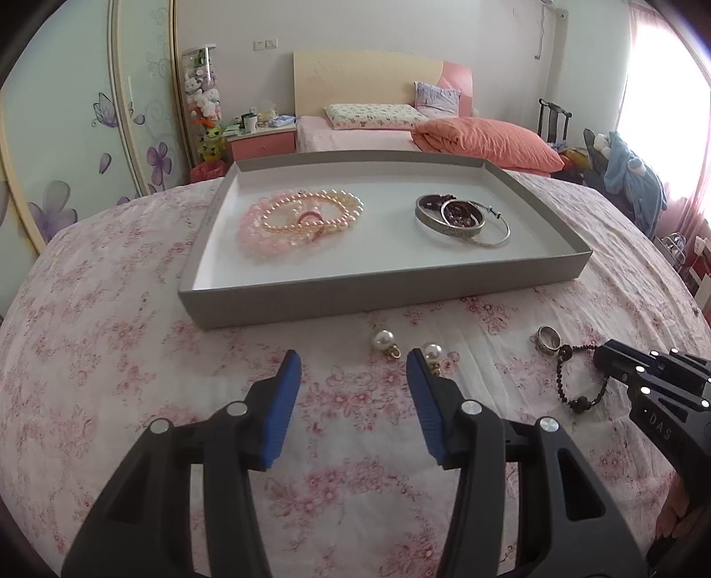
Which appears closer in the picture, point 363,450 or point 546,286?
point 363,450

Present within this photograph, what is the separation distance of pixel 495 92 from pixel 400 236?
2.754 m

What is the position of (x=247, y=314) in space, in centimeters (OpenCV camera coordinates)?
(-6.1, 1.4, 14.8)

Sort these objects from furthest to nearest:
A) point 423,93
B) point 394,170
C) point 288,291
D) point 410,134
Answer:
1. point 423,93
2. point 410,134
3. point 394,170
4. point 288,291

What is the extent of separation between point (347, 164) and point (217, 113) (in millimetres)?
1853

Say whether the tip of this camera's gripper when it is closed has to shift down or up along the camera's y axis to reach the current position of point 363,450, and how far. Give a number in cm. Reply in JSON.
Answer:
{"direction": "down", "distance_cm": 4.0}

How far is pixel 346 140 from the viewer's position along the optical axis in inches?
52.22

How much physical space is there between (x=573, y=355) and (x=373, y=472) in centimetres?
15.9

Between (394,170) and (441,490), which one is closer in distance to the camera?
(441,490)

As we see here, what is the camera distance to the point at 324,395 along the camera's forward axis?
131 millimetres

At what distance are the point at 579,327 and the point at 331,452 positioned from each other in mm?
204

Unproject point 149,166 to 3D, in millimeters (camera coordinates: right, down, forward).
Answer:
(-1150, -698, 1096)

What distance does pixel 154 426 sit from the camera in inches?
2.37

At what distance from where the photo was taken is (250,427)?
0.070 m

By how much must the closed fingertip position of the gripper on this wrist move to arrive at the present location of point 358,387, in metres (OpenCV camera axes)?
(0.002, 0.016, 0.005)

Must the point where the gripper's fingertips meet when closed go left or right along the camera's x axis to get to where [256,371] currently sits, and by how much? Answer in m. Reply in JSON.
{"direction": "left", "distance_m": 0.053}

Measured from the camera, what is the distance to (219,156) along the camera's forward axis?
161.1 cm

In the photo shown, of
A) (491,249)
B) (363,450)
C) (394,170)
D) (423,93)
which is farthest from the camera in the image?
(423,93)

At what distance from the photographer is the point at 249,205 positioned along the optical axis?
25.4cm

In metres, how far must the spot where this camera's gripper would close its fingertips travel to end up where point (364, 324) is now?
0.036

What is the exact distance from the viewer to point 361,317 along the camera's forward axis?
0.547ft

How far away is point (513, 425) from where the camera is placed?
70mm

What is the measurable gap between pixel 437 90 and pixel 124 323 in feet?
7.572

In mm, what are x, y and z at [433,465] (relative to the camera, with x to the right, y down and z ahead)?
(38, 83, 106)

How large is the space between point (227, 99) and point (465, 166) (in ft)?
6.627

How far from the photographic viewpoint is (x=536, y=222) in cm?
24.6

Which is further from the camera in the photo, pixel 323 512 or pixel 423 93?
pixel 423 93
